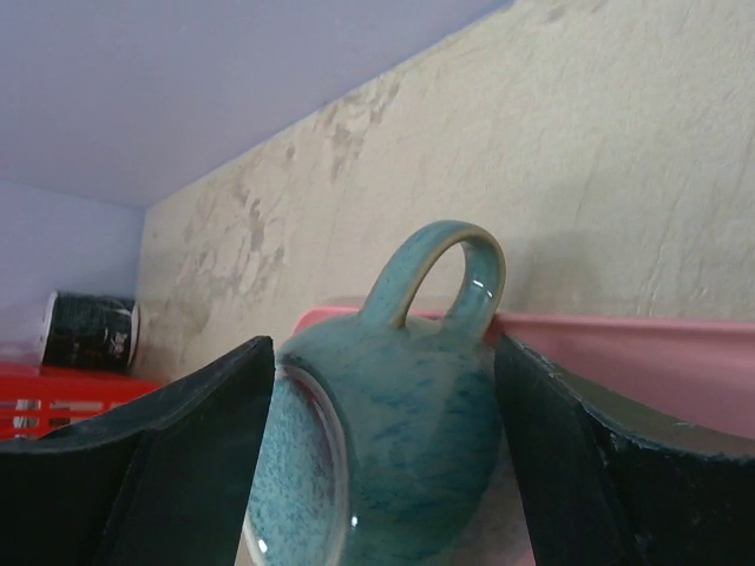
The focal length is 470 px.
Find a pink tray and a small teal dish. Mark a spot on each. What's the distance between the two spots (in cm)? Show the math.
Pink tray: at (688, 368), depth ~ 13.8 cm
Small teal dish: at (379, 454), depth ~ 11.6 cm
Gap across the image ~ 9.4 cm
Depth gap = 13.8 - 11.6 = 2.2 cm
Distance = sqrt(gap across the image**2 + depth gap**2) = sqrt(9.4**2 + 2.2**2) = 9.7 cm
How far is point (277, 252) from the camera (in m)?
0.354
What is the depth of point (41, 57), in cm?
30.5
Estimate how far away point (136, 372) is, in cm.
62.2
